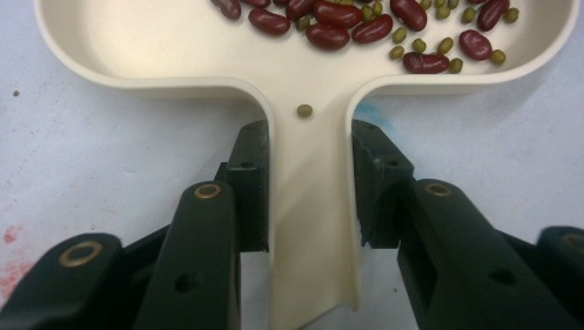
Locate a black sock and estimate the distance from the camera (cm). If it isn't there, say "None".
None
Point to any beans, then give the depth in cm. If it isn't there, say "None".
<345, 32>, 10 cm
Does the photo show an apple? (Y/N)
N
